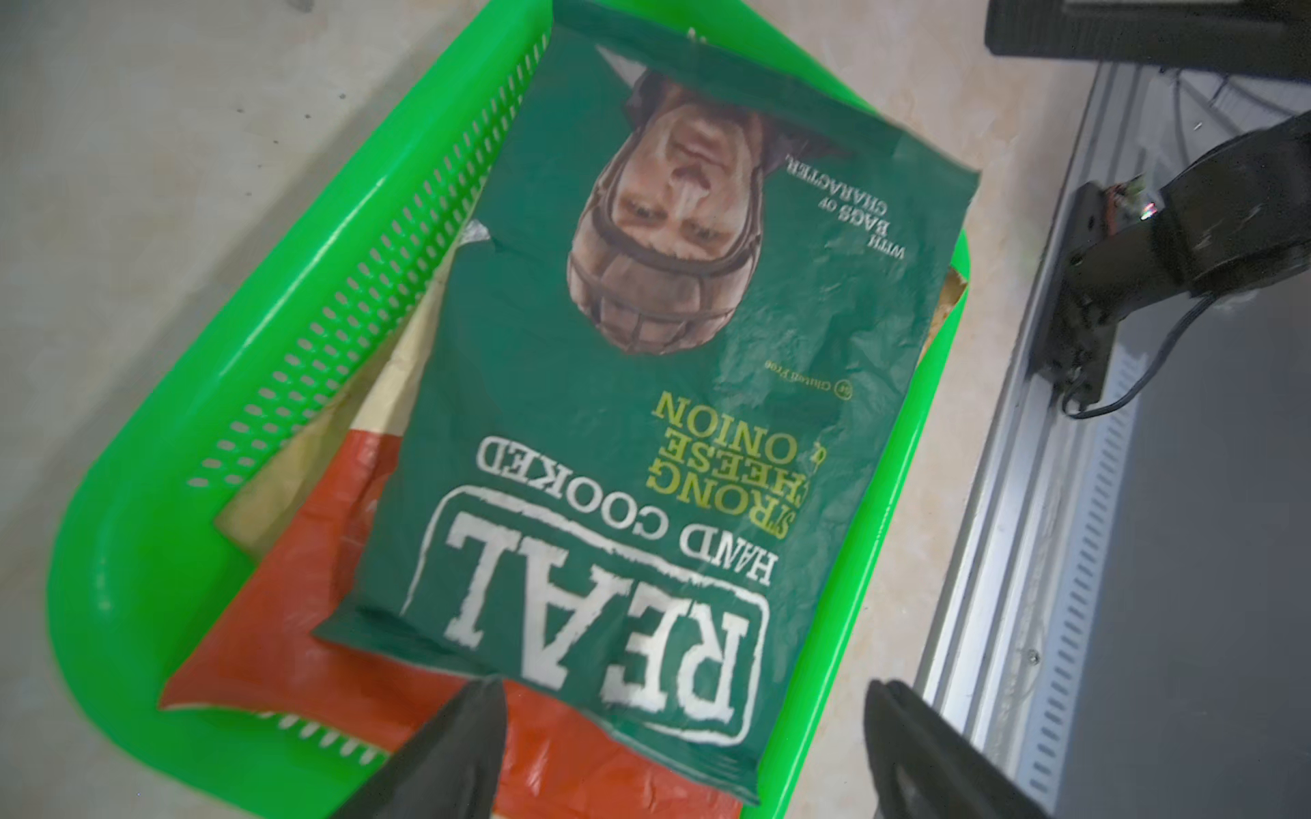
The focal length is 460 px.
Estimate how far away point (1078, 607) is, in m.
0.36
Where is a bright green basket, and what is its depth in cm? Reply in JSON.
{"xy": [147, 575], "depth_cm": 14.7}
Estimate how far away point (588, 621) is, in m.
0.16
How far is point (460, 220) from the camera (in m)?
0.22
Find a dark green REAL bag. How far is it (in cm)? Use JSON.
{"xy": [694, 297], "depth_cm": 17.9}
